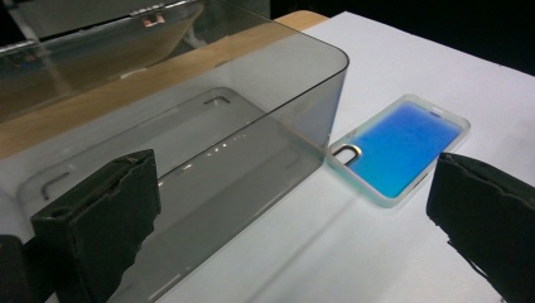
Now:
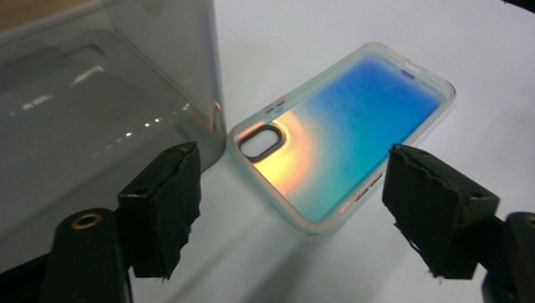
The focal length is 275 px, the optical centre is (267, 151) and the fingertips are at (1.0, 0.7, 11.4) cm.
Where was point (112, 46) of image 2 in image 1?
[234, 97]
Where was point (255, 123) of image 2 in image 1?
[340, 144]
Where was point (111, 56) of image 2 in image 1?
[235, 104]
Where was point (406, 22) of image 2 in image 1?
[429, 80]
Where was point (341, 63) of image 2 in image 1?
[388, 108]
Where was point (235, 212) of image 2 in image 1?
[337, 195]
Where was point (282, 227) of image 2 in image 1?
[367, 204]
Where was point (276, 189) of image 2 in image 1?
[361, 182]
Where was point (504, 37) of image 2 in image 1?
[502, 89]
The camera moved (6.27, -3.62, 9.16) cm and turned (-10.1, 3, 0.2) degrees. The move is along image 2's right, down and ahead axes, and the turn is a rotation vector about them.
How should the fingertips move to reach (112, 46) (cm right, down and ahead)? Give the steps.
Match in image 1: (234, 97)
Lens distortion: small
Corrected for the turn = (234, 97) rotated by (10.1, -3, -0.2) degrees = (217, 44)
Shift in x = 217 − 112 = 105 px
Pixels from centre = 217 − 267 = -50 px
Depth = (focal length × move right − pixels from centre × move ahead) ÷ shift = (275 × 6.27 − (-50) × 9.16) ÷ 105 = (1724.25 − (-458)) ÷ 105 = 2182.25 ÷ 105 = 20.8 cm
Right of the camera ≈ -11.8 cm
Down from the camera ≈ -8.1 cm
Offset = (right, down, depth) − fingertips = (-11.8, -8.1, 20.8) − (1.0, 0.7, 11.4) = (-12.8, -8.8, 9.4) cm
Between the fingers? no
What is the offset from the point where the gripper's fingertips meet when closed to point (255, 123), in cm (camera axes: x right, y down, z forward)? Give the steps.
Match in image 1: (340, 144)
Lens distortion: small
Corrected for the turn = (340, 144) rotated by (10.1, -3, -0.2) degrees = (326, 95)
Shift in x = 326 − 255 = 71 px
Pixels from centre = 326 − 267 = 59 px
Depth = (focal length × move right − pixels from centre × move ahead) ÷ shift = (275 × 6.27 − 59 × 9.16) ÷ 71 = (1724.25 − 540.44) ÷ 71 = 1183.81 ÷ 71 = 16.7 cm
Right of the camera = (x − centre x) × depth ÷ focal length = (255 − 267) × 16.7 ÷ 275 = -0.7 cm
Down from the camera = (y − centre y) × depth ÷ focal length = (123 − 151) × 16.7 ÷ 275 = -1.7 cm
Offset = (right, down, depth) − fingertips = (-0.7, -1.7, 16.7) − (1.0, 0.7, 11.4) = (-1.7, -2.4, 5.3) cm
Between the fingers? no
